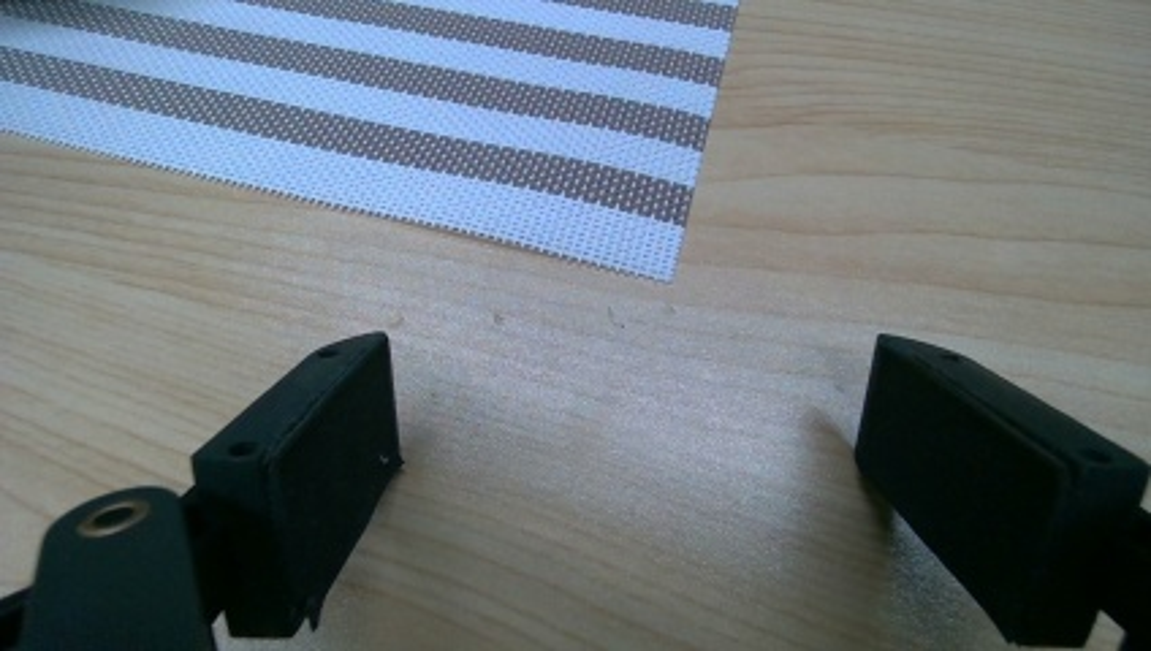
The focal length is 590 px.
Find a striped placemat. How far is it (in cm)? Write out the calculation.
Position in the image: (489, 117)
Edges: (47, 139), (704, 139)
Span in the image = 704 - 47 = 657 px
True span ≈ 15.6 cm
Distance from the camera = focal length × true span / span in the image = 590 × 15.6 / 657 = 14.0 cm
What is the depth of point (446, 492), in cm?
9.9
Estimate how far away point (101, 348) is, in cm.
11.3
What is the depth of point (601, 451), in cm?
10.2
